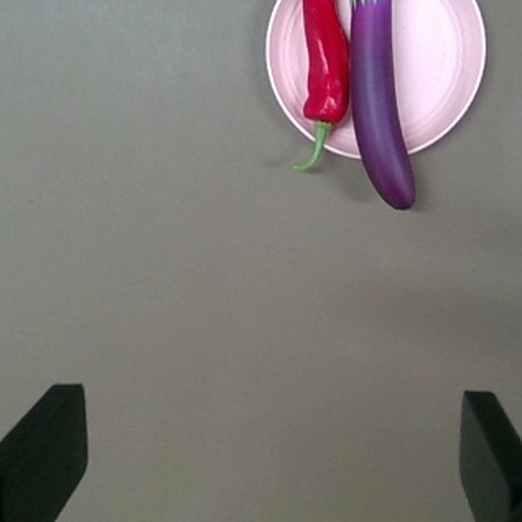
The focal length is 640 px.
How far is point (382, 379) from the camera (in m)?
0.639
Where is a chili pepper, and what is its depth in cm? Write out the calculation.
Pixel: (326, 106)
Opposite edges: (308, 72), (348, 74)
Apparent span = √((348 − 308)² + (74 − 72)²) = 40 px
True span ≈ 3.6 cm
Depth = focal length × true span ÷ apparent span = 640 × 3.6 ÷ 40 = 57.6 cm
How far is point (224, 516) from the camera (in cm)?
66.2
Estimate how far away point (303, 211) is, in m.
0.624
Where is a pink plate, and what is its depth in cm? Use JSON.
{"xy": [438, 30], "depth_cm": 59.4}
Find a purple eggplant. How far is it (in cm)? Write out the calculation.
Pixel: (372, 97)
Opposite edges: (350, 69), (393, 64)
Apparent span = √((393 − 350)² + (69 − 64)²) = 43 px
True span ≈ 3.7 cm
Depth = focal length × true span ÷ apparent span = 640 × 3.7 ÷ 43 = 55.1 cm
